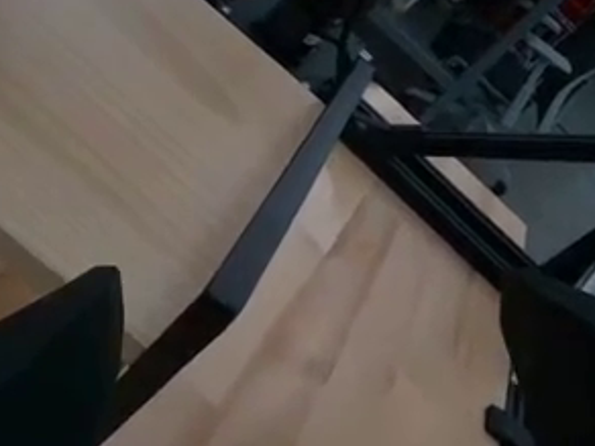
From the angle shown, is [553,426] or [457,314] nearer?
[553,426]

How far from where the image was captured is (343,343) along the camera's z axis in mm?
484

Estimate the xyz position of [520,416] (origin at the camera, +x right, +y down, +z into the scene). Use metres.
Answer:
(0.185, 0.161, 0.568)

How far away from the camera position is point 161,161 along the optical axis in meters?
0.237

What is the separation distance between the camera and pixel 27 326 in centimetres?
7.9

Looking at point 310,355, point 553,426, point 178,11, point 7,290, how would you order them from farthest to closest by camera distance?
point 310,355 → point 7,290 → point 178,11 → point 553,426

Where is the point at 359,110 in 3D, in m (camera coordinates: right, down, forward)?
(0.064, -0.118, 0.692)

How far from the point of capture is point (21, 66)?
219mm

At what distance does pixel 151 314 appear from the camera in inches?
7.57

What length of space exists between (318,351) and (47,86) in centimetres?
29.4

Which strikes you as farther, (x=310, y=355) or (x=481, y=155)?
(x=481, y=155)

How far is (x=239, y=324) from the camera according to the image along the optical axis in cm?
42.8

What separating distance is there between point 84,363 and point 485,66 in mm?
2889

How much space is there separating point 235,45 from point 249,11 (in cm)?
35.6

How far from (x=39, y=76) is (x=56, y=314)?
0.539 ft

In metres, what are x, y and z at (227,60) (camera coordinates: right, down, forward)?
(-0.034, -0.078, 0.312)

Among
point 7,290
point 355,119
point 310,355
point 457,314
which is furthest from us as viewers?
point 355,119

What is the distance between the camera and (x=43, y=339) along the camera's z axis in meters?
0.076

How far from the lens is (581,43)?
10.152 ft

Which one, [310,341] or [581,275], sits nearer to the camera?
[310,341]

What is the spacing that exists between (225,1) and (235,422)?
449 millimetres

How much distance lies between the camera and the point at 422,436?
47.8cm

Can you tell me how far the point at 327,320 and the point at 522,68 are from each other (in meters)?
2.834
